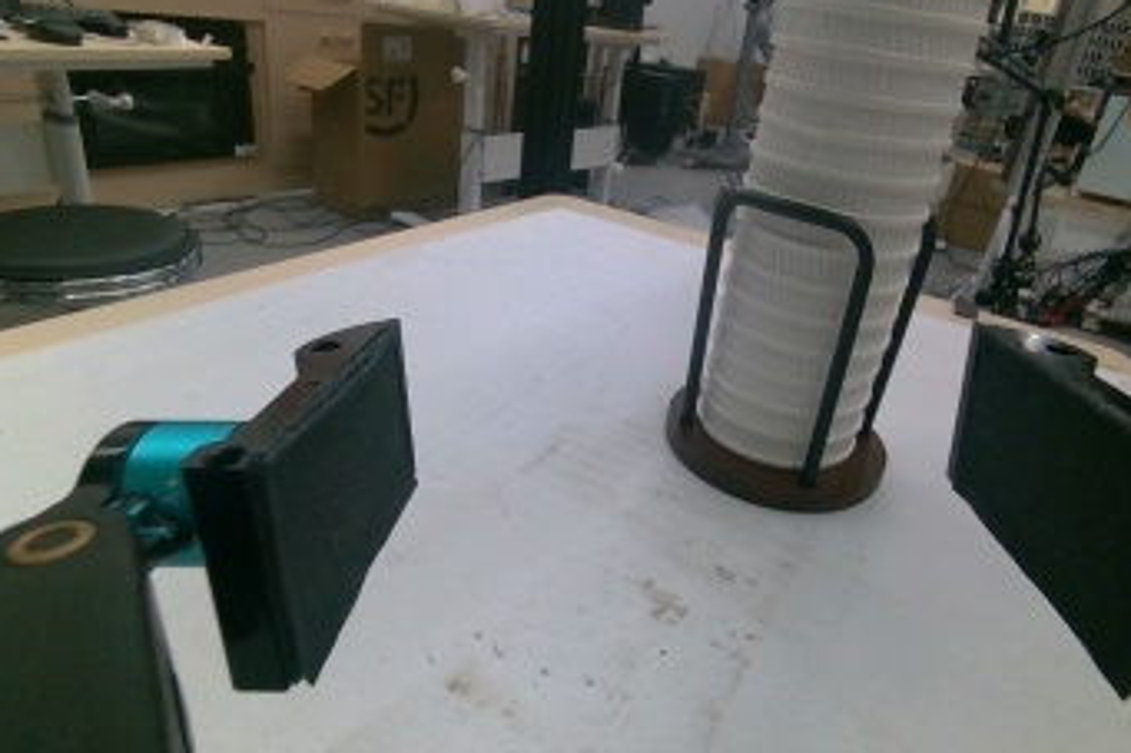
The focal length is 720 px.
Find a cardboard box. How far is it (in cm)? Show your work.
Location: (386, 114)
Opposite edges: (376, 24), (376, 207)
Apparent span = 207 − 24 = 183 px
True span ≈ 59.7 cm
Depth = focal length × true span / apparent span = 720 × 59.7 / 183 = 234.9 cm
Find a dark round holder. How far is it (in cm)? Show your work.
Location: (810, 489)
Opposite edges: (762, 506), (825, 211)
Apparent span = √((825 − 762)² + (506 − 211)²) = 302 px
True span ≈ 12.8 cm
Depth = focal length × true span / apparent span = 720 × 12.8 / 302 = 30.5 cm
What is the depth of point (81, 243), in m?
1.023
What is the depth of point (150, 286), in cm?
101.2
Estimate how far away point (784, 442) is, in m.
0.316
